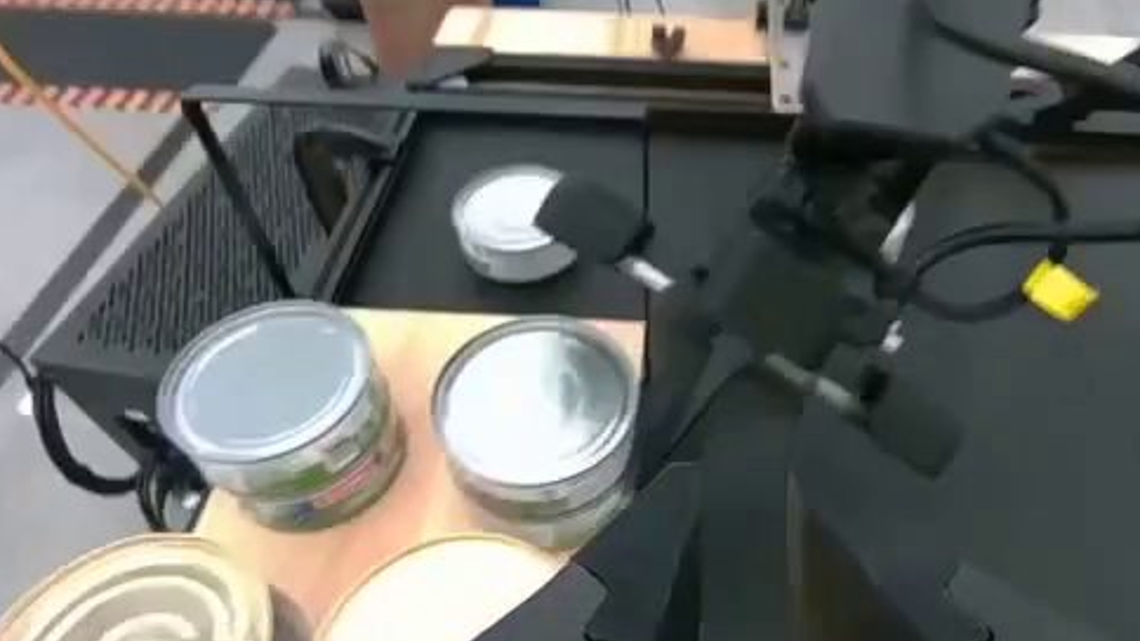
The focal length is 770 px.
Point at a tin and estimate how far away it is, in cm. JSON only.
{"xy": [276, 406], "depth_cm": 31.0}
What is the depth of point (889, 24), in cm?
21.6
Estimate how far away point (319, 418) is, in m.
0.304
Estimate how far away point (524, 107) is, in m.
0.606
